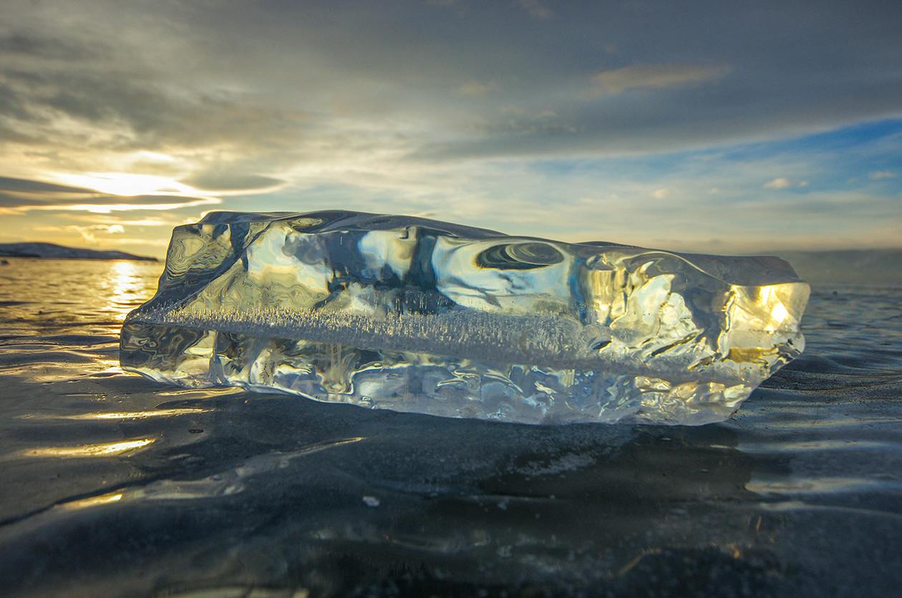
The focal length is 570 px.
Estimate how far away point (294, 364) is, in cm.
51.8
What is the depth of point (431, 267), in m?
0.494
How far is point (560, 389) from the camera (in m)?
0.475
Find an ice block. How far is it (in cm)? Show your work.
Location: (461, 319)
Endpoints: (131, 313), (802, 340)
Size in the image = sqrt((802 - 131)^2 + (340 - 313)^2) = 672 px
True size ≈ 57.0 cm
Depth = focal length * true size / size in the image = 570 * 57.0 / 672 = 48.3 cm
